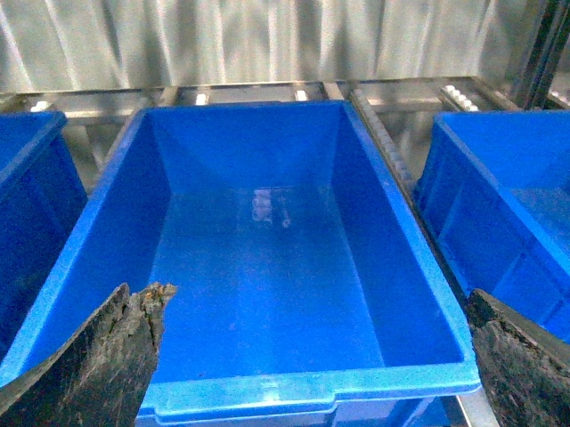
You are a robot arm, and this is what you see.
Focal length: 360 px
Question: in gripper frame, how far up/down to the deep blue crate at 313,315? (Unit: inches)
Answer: Shift 11.6 inches down.

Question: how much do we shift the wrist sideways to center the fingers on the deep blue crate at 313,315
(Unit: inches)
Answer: 1.2 inches right, approximately.

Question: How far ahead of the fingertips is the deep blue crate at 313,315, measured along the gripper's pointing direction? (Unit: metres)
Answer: 0.283 metres more.

